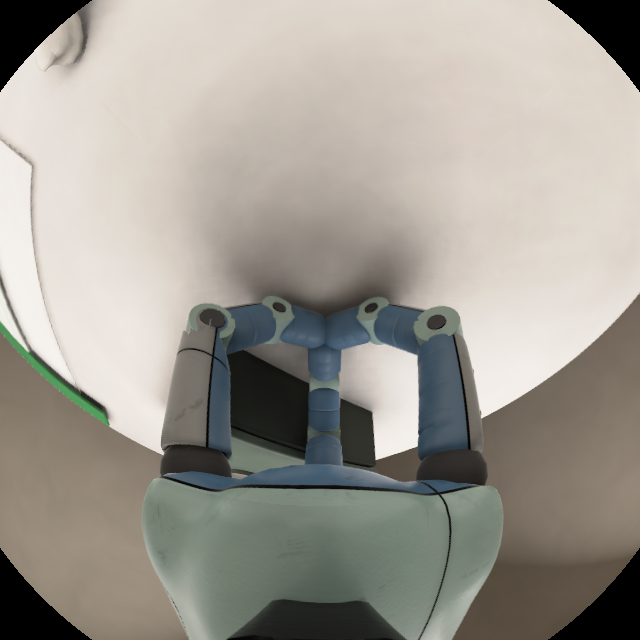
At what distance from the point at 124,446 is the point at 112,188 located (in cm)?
139.1

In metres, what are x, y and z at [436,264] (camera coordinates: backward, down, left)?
(-0.098, -0.026, -0.054)

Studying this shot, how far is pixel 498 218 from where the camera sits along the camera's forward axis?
7.9 cm

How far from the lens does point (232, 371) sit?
0.420 feet

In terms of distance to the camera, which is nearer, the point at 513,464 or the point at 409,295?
the point at 409,295

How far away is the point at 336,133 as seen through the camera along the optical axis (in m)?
0.066

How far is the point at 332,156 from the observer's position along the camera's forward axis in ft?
0.236

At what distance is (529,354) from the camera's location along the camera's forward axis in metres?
0.138

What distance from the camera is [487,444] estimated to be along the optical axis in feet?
3.697

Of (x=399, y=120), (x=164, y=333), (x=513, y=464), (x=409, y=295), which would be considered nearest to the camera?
(x=399, y=120)

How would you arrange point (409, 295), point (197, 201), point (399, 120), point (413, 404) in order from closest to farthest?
1. point (399, 120)
2. point (197, 201)
3. point (409, 295)
4. point (413, 404)

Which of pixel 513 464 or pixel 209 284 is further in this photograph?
pixel 513 464

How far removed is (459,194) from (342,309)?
3.07 inches

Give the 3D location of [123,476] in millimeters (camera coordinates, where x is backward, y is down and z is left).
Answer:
(-713, 794, 997)

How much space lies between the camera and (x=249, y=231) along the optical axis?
0.306ft

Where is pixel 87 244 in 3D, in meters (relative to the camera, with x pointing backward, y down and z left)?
(-0.092, -0.048, 0.147)

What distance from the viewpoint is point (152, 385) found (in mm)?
195

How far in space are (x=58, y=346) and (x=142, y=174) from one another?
307mm

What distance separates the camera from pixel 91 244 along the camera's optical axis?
0.304ft

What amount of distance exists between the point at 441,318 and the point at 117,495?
1.469 meters

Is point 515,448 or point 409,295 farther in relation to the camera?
point 515,448

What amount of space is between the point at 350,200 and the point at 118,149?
114 millimetres

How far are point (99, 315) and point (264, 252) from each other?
160 mm
